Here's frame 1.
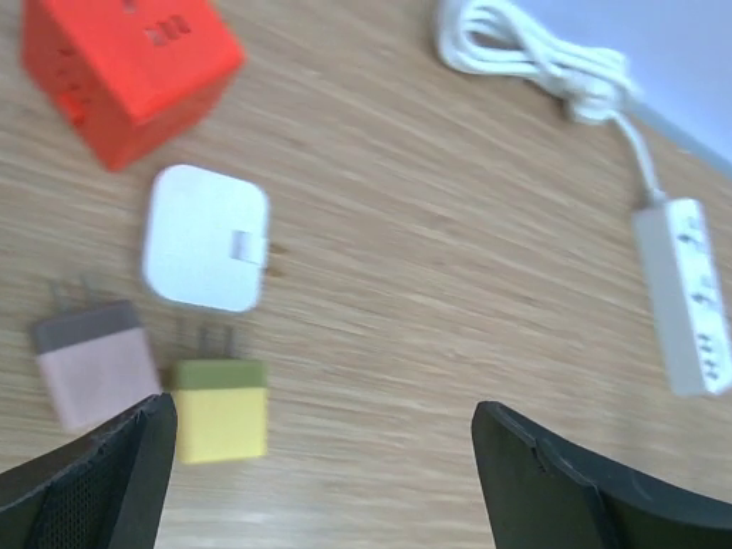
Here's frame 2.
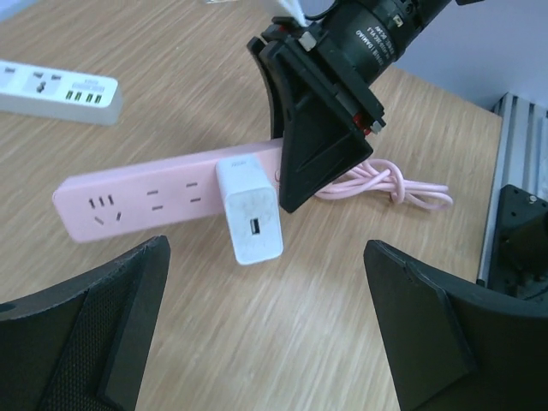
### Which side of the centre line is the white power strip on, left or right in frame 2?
Left.

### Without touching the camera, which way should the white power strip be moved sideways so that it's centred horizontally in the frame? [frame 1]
Left.

